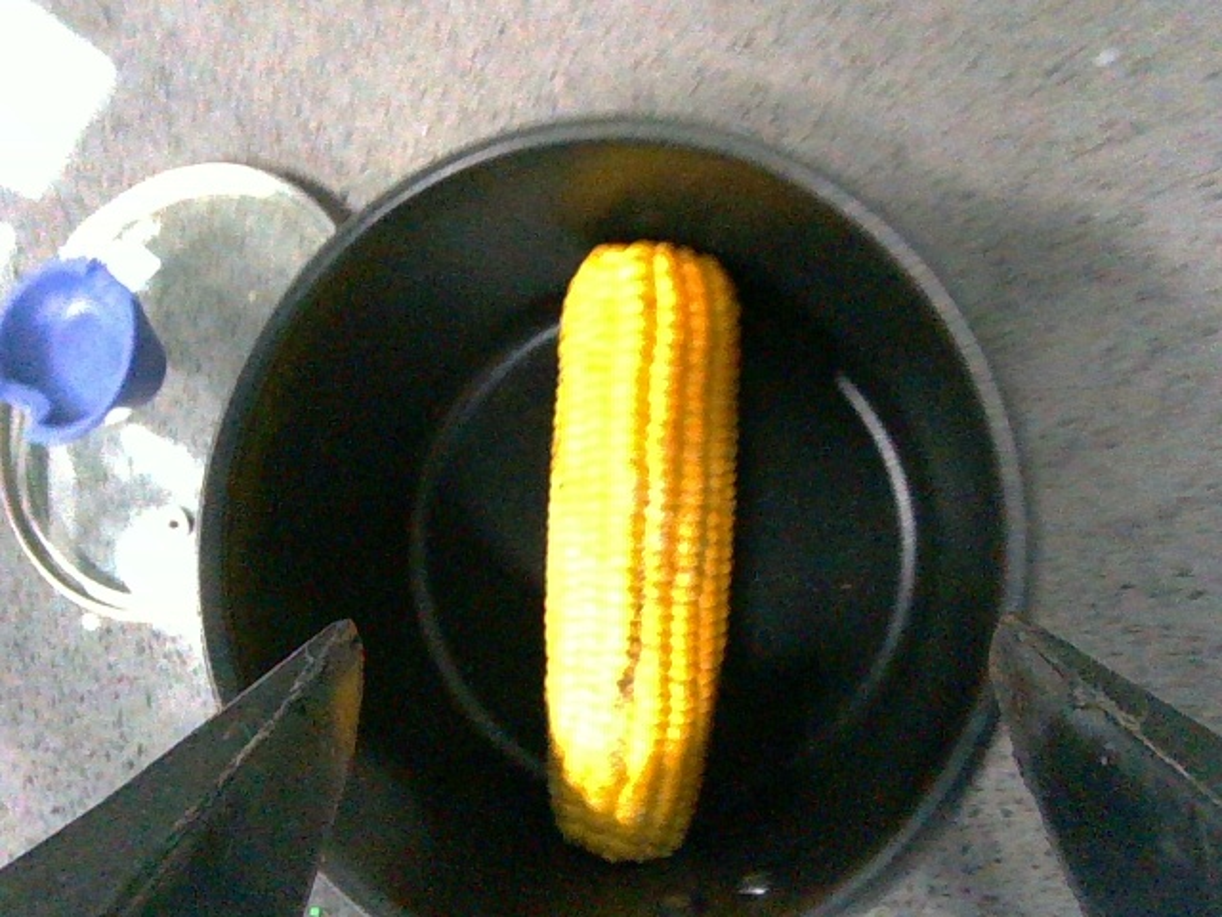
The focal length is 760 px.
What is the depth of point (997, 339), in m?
0.21
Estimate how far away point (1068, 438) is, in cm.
20.0
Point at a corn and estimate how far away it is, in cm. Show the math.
Position in the image: (644, 537)
Edges: (620, 861), (657, 243)
Span in pixels = sqrt((657 - 620)**2 + (861 - 243)**2) = 619 px
True span ~ 15.1 cm
Depth = focal length * true span / span in pixels = 760 * 15.1 / 619 = 18.5 cm
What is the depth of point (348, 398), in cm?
20.1
